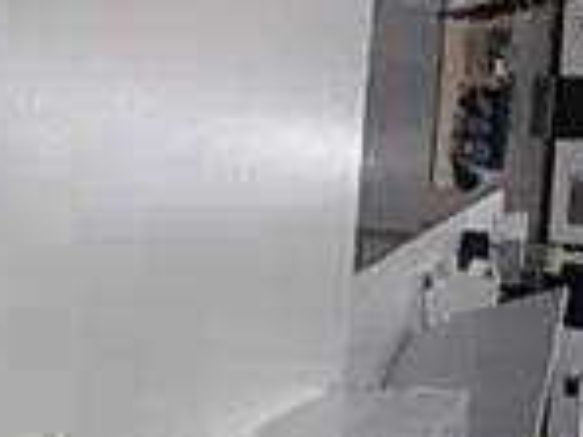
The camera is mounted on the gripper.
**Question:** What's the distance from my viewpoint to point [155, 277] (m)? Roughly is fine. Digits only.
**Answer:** 0.38

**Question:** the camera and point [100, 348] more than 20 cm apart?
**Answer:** yep

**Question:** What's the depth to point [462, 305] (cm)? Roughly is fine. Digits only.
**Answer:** 133

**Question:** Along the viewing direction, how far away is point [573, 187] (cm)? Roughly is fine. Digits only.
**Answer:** 1032

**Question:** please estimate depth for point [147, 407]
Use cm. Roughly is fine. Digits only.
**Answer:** 39

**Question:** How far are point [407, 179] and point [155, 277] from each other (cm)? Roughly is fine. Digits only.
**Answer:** 389

